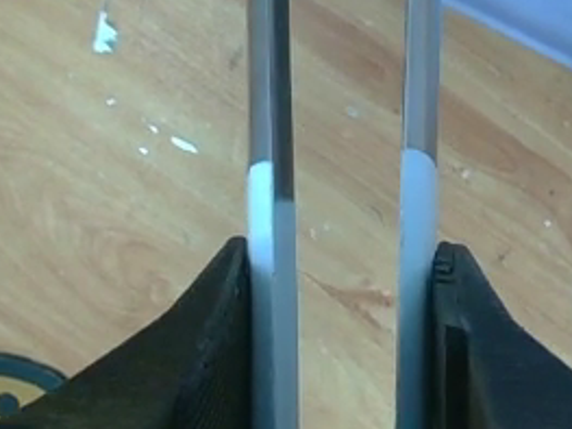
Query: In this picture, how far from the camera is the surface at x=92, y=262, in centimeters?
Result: 31.4 cm
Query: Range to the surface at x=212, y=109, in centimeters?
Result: 29.4 cm
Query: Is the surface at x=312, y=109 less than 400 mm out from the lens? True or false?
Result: True
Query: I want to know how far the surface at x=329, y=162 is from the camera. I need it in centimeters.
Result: 29.1 cm
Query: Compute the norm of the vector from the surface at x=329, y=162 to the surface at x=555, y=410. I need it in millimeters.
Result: 213 mm
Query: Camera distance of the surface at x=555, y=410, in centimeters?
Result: 8.1 cm
